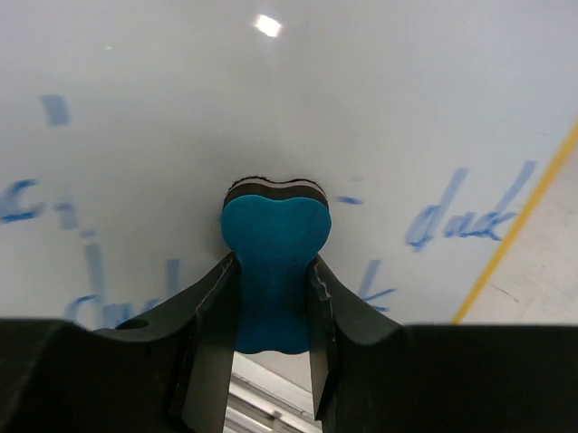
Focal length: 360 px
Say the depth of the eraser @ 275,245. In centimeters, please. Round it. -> approx. 12 cm
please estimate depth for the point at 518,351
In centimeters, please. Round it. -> approx. 3 cm
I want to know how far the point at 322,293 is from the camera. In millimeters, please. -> approx. 100 mm
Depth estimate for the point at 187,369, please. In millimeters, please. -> approx. 66 mm
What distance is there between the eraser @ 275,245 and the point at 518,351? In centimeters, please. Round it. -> approx. 10 cm
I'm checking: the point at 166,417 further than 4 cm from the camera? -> yes
